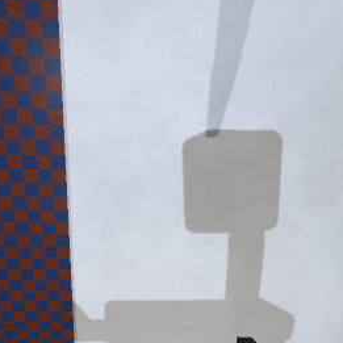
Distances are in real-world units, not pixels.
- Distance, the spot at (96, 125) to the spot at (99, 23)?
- ~4.4 centimetres
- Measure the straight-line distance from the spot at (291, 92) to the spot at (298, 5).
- ~3.6 centimetres
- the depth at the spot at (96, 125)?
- ~15.4 centimetres
